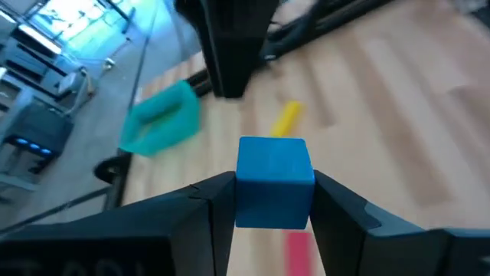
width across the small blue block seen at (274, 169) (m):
0.03
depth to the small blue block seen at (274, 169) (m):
0.10
